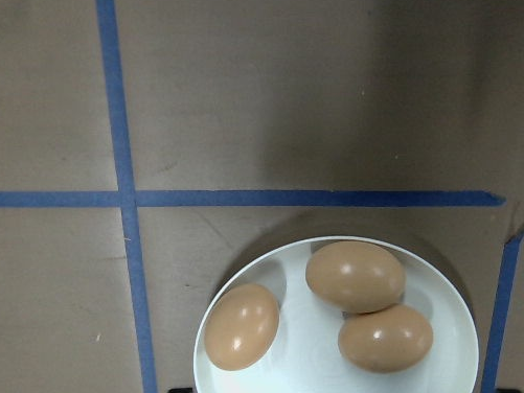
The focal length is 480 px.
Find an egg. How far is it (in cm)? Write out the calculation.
Position in the image: (242, 322)
Opposite edges: (221, 368), (262, 286)
Span in the image = sqrt((262 - 221)^2 + (368 - 286)^2) = 92 px
Real span: about 5.6 cm
Distance from the camera = focal length * real span / span in the image = 480 * 5.6 / 92 = 29.2 cm
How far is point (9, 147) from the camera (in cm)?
28.5
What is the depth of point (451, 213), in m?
0.300
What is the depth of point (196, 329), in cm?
32.8
